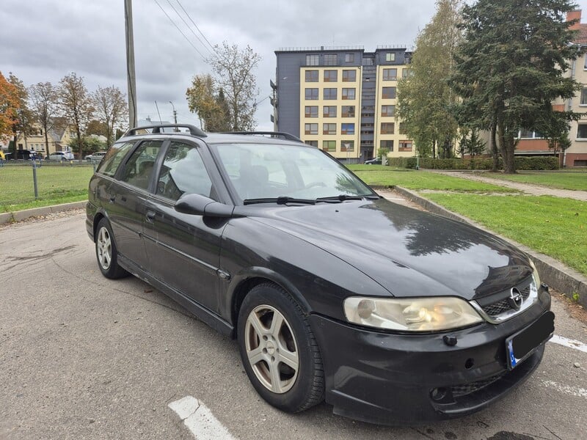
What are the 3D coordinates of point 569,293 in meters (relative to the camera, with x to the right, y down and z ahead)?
(2.83, 0.76, 4.02)

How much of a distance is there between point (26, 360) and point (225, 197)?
1872 millimetres

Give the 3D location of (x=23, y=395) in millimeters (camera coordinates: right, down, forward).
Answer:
(-1677, 1090, 2436)

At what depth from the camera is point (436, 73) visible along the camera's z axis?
32.9m

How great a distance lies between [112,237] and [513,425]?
13.0 ft

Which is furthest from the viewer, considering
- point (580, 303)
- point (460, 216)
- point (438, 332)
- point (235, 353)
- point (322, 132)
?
point (322, 132)

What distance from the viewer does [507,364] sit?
192 cm

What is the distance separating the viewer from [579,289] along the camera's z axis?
12.7 ft

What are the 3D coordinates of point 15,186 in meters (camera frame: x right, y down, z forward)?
(-8.22, -0.99, 11.59)

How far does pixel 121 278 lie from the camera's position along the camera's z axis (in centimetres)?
457

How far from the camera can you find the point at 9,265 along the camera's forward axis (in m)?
5.31

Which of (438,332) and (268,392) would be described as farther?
(268,392)

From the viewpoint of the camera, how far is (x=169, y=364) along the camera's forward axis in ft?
9.20

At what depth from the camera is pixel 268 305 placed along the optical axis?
7.34 feet

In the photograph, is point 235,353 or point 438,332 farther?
point 235,353

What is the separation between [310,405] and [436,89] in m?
35.6

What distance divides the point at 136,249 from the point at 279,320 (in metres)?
2.13

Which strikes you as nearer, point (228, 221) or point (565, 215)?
point (228, 221)

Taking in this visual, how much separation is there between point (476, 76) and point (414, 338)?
90.6 feet

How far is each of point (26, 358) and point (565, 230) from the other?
7.00 m

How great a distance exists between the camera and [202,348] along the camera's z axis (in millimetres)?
3006

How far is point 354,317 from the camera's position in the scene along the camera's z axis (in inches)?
72.9

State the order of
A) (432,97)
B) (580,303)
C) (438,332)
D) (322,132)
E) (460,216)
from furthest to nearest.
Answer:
1. (322,132)
2. (432,97)
3. (460,216)
4. (580,303)
5. (438,332)
